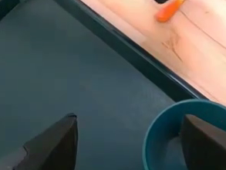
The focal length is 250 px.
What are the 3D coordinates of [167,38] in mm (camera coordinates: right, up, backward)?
(74, 63, -344)

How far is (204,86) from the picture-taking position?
31.3 centimetres

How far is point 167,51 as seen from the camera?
338 millimetres

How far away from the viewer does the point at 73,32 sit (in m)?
0.371

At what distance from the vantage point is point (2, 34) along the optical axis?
0.395 meters

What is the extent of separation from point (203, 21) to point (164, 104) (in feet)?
0.423

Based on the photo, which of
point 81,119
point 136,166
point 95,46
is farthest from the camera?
point 95,46

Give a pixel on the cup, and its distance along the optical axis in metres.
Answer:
(167, 153), 0.274 metres

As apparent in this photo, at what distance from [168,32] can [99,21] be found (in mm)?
95

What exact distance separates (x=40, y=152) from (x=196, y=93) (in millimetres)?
248

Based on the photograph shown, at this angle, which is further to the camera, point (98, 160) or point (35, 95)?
point (35, 95)

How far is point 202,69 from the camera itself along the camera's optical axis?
1.051 ft

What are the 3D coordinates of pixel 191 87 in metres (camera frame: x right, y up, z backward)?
(0.091, -0.003, -0.294)

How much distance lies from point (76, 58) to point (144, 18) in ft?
0.366

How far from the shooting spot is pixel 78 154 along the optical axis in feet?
1.018

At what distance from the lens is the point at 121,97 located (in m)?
0.325

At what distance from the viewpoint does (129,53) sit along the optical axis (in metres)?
0.331

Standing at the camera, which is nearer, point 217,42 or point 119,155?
point 119,155
